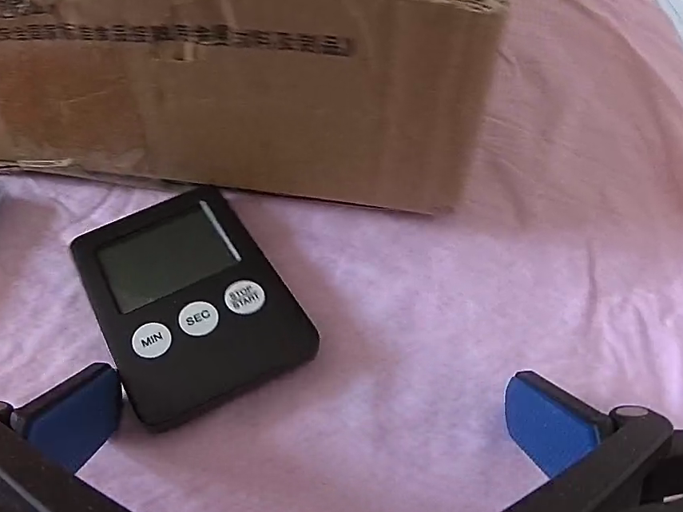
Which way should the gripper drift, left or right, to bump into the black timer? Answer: Left.
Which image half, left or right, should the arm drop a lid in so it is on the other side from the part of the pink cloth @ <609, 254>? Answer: Left.
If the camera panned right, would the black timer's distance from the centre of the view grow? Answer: Yes.
